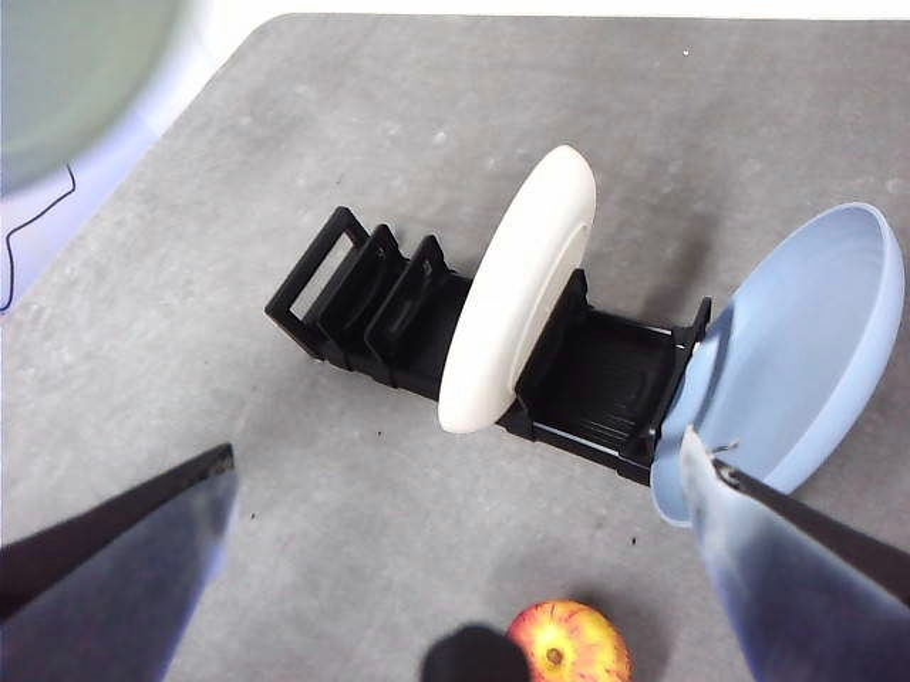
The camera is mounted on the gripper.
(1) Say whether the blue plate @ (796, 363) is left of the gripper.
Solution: no
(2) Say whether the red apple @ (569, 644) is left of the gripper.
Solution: no
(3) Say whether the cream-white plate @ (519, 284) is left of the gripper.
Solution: no
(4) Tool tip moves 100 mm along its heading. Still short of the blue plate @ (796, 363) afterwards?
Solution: yes
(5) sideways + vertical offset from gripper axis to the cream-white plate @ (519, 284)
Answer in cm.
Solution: Aligning the claw with the cream-white plate @ (519, 284) in the gripper's own frame takes 2.8 cm right and 2.2 cm down.
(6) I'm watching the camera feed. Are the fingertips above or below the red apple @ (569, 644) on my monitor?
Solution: The fingertips appear above the red apple @ (569, 644) in the photo.
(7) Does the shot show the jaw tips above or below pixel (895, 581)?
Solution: In the shot, the jaw tips are above pixel (895, 581).
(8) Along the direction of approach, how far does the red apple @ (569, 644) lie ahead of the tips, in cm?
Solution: Projected onto the approach axis, the distance from the fingertips to the red apple @ (569, 644) comes to 14.6 cm.
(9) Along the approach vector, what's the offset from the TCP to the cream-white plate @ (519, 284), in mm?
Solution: Measured along the approach axis, the fingertips are short of the cream-white plate @ (519, 284) by 205 mm.
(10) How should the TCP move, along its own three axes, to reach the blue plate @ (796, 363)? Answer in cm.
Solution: The hand-frame displacement from the fingertips to the blue plate @ (796, 363) is 18.3 cm right, 6.9 cm down and 21.1 cm forward.
